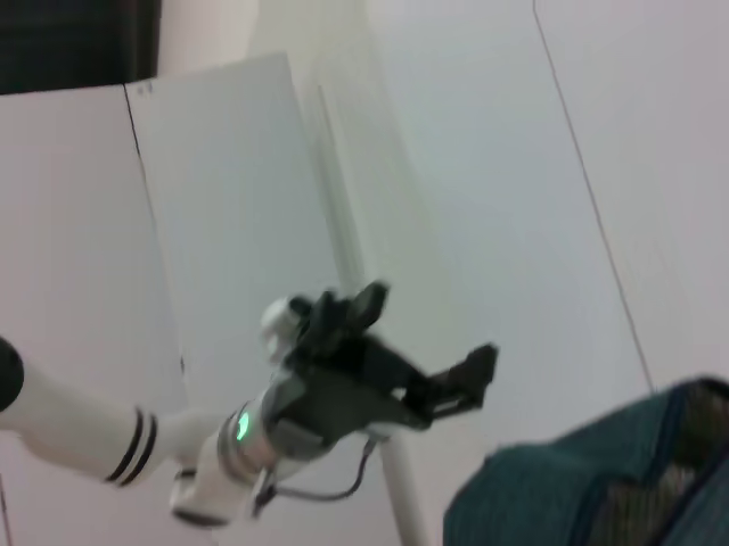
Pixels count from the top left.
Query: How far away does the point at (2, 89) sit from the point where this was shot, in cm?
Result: 391.7 cm
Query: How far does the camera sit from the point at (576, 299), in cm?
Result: 77.7 cm
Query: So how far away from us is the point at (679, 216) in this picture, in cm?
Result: 63.6 cm
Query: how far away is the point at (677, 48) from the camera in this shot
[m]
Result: 0.611 m
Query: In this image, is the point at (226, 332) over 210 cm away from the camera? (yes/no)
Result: no
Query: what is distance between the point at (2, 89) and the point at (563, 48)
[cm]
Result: 399.5 cm
